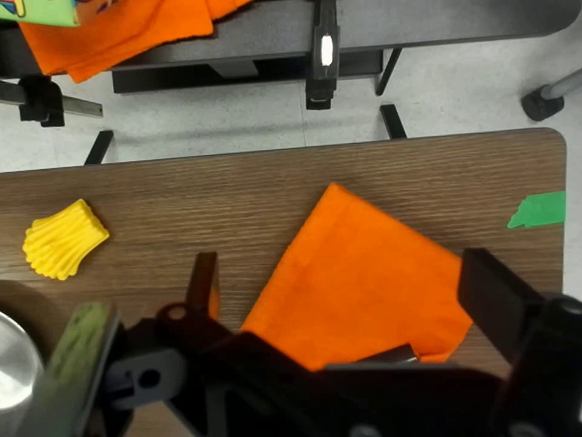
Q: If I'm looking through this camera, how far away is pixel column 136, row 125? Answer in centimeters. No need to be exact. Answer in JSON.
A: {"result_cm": 105}
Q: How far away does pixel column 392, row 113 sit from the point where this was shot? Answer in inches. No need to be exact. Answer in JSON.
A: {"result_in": 39}
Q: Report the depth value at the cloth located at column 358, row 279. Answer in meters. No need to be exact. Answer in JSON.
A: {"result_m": 0.36}
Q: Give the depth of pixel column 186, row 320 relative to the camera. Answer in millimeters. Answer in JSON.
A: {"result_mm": 111}
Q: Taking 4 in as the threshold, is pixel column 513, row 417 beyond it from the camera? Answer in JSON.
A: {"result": false}
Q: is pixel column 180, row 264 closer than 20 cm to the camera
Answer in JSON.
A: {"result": false}
